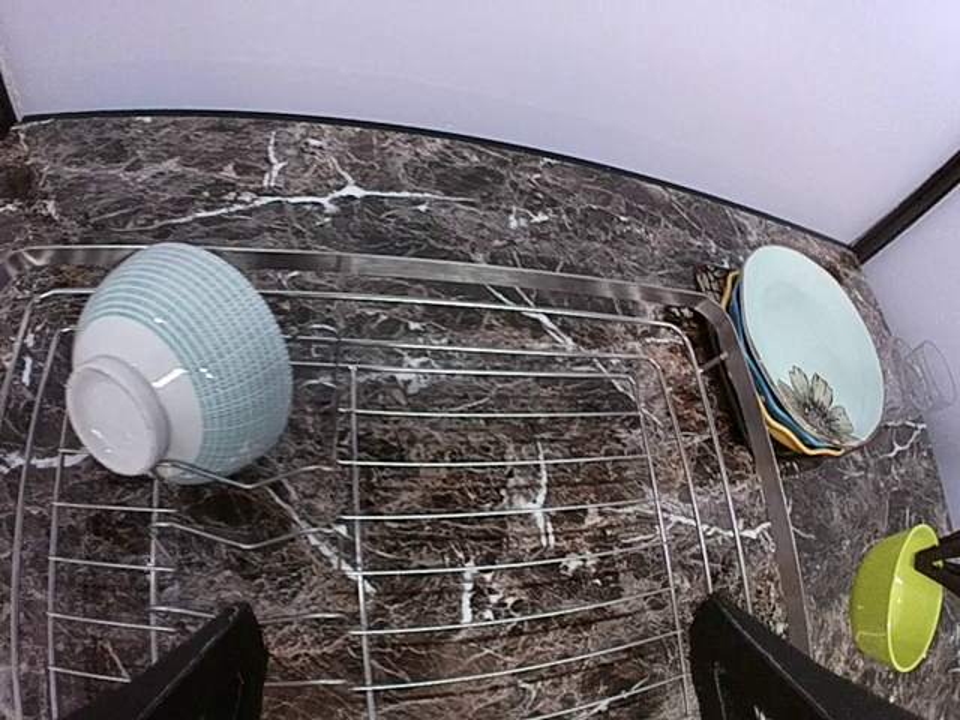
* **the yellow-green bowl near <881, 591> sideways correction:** Right: 277 mm
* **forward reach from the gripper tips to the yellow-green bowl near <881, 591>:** 100 mm
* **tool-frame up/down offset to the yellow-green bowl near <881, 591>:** Down: 154 mm
